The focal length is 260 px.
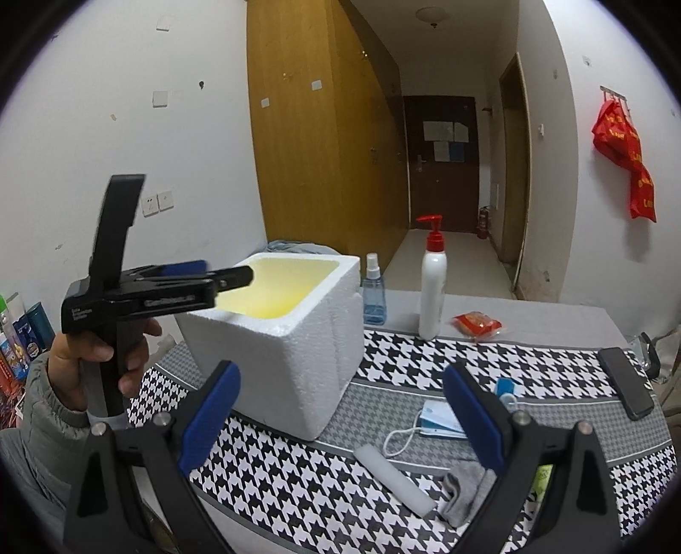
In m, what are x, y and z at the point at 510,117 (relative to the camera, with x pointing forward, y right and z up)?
(1.741, 1.681, 1.700)

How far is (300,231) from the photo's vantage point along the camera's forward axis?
5.318ft

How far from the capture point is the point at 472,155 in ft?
9.771

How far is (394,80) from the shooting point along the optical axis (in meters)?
2.464

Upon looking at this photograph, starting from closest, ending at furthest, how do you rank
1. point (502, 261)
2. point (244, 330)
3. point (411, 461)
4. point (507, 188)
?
point (244, 330)
point (411, 461)
point (507, 188)
point (502, 261)

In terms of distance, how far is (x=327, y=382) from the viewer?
0.888 feet

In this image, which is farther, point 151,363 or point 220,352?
point 151,363

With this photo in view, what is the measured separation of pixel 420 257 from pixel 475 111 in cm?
234.1

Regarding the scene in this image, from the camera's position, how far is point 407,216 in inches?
140.29

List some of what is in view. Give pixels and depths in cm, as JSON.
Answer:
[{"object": "pump bottle", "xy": [432, 294], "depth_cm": 37.9}, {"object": "mask", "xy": [439, 420], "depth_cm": 25.8}, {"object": "white foam roll", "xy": [394, 480], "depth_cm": 20.6}, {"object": "houndstooth desk", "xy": [298, 482], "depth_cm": 22.0}, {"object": "grey sock", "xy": [462, 490], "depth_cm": 18.3}]

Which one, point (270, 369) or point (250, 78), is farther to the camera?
point (250, 78)

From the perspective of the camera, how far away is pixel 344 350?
0.311 meters

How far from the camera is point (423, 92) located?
9.143 ft

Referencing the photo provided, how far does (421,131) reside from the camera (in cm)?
309.6

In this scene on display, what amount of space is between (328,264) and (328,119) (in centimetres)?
125.9

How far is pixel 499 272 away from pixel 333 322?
8.496 ft

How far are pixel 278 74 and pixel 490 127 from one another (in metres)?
2.816

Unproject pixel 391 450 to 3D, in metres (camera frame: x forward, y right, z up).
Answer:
(0.249, 0.057, -0.180)
